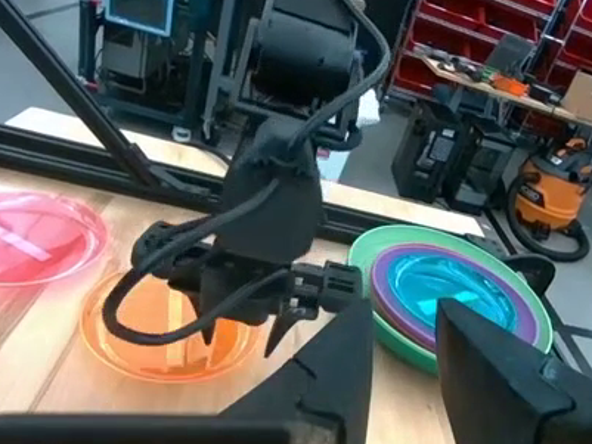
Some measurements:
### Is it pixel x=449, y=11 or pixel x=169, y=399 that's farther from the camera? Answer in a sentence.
My answer is pixel x=449, y=11.

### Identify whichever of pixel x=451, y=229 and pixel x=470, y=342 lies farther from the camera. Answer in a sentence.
My answer is pixel x=451, y=229.

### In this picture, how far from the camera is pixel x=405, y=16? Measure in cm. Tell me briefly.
396.9 cm, roughly.

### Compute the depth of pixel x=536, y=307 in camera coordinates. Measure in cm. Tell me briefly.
53.8 cm from the camera.

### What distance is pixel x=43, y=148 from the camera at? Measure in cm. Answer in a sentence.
I'd say 64.7 cm.

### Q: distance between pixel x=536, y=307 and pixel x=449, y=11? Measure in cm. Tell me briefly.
roughly 410.7 cm

